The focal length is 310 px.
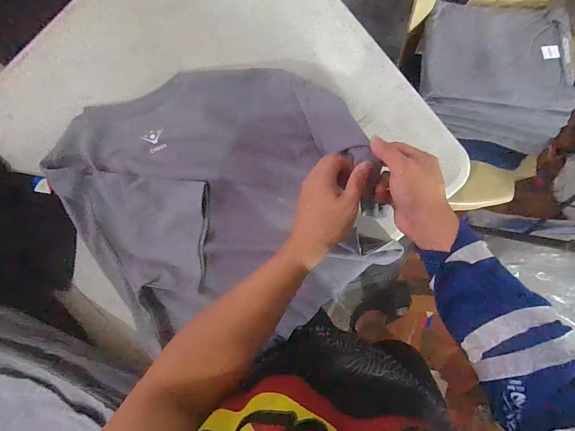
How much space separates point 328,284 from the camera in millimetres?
492

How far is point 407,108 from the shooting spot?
47.1 centimetres

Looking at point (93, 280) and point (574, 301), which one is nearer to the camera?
point (93, 280)

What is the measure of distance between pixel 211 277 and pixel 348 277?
21.6 cm

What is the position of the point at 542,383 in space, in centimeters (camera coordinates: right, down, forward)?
(20.1, 13.2, 24.0)

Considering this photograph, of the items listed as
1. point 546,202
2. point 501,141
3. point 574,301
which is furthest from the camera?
point 546,202

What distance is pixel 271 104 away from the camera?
46.3 cm

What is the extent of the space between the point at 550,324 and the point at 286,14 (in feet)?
1.642

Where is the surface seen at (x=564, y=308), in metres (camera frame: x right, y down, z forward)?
(0.727, 0.244, 0.803)

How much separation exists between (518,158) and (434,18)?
366 mm

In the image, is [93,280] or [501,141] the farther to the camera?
[501,141]

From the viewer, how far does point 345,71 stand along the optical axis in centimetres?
47.7

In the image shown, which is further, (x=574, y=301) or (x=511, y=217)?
(x=511, y=217)

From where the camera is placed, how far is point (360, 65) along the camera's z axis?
1.555 feet

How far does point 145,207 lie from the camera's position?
487mm

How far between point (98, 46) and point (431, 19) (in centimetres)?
59.7

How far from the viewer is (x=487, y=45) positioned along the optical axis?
1.885 ft

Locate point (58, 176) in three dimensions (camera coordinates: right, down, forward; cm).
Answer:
(-34.9, -5.9, 47.9)

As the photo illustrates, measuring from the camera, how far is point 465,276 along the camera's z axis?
30.2 cm

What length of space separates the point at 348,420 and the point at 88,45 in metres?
0.597

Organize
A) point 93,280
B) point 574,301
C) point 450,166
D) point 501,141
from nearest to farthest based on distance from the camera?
point 450,166 < point 93,280 < point 501,141 < point 574,301

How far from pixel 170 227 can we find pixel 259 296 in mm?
222

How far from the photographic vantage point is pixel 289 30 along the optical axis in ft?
1.566
